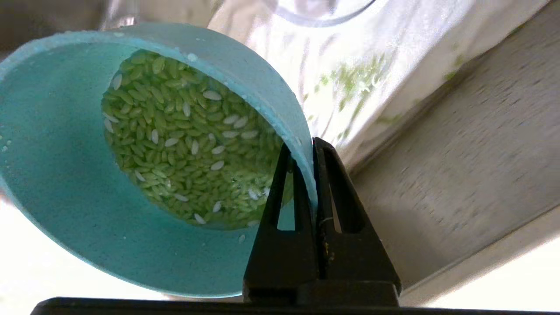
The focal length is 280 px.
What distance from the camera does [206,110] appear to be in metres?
0.145

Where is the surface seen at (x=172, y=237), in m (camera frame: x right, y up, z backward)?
(-0.067, -0.049, -0.172)

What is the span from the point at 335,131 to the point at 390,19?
139 mm

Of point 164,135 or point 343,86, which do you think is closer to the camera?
point 164,135

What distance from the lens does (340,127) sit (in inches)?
14.03

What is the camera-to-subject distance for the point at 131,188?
171mm

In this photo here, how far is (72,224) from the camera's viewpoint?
0.466ft

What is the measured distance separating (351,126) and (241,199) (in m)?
0.225

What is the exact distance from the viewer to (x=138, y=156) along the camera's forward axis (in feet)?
0.533

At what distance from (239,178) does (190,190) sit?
3.1cm

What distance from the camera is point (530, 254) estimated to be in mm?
165

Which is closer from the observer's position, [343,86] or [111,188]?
[111,188]

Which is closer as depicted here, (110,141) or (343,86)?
(110,141)

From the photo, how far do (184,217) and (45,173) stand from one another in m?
0.075

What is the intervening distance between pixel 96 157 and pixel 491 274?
249 mm

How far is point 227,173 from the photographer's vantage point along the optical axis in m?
0.164

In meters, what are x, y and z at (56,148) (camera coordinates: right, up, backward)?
(-0.111, 0.005, -0.137)

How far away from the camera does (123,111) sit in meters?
0.150

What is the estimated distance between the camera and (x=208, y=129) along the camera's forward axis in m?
0.150

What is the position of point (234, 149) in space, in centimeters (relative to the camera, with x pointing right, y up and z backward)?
(-2.6, 0.5, -15.5)

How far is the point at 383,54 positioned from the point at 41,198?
321 millimetres
